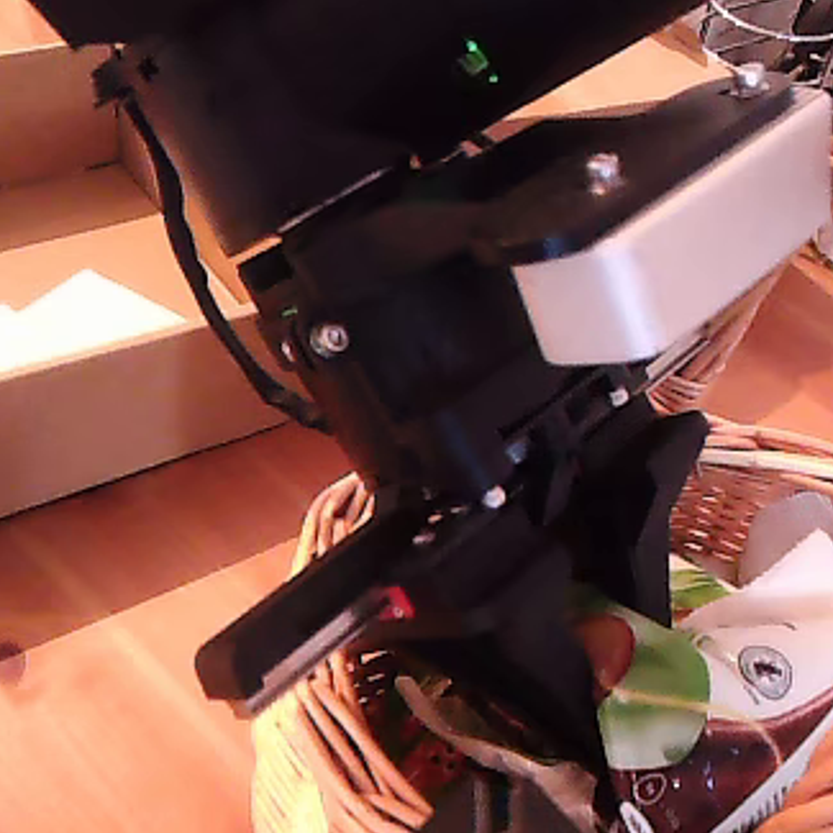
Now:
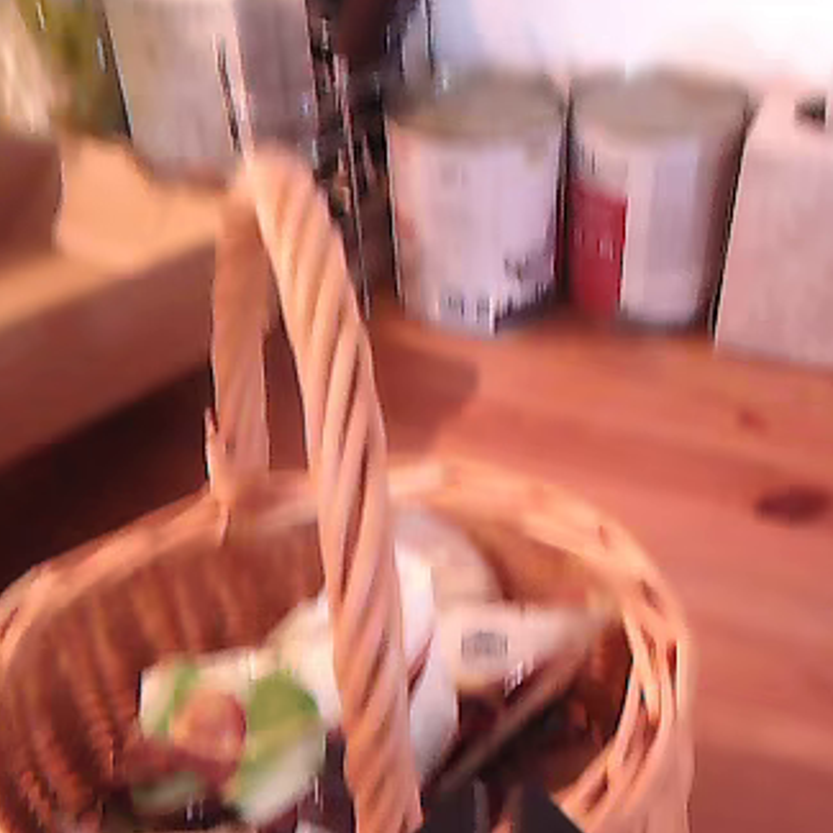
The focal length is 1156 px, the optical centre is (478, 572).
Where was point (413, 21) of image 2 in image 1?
out of view
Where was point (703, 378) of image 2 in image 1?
out of view
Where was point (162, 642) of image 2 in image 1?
hidden
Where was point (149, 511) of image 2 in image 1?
hidden
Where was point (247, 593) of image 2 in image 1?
hidden
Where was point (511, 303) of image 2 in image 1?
out of view
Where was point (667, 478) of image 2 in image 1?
out of view
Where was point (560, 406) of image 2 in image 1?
out of view
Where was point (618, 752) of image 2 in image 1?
out of view
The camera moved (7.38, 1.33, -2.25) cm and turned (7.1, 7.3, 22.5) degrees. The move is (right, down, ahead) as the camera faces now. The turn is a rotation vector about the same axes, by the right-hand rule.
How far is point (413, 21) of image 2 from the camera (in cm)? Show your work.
Match in image 1: out of view, so can't triangulate
Estimated depth: about 67.0 cm
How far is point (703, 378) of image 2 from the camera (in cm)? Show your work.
Match in image 1: out of view, so can't triangulate
Estimated depth: about 64.6 cm
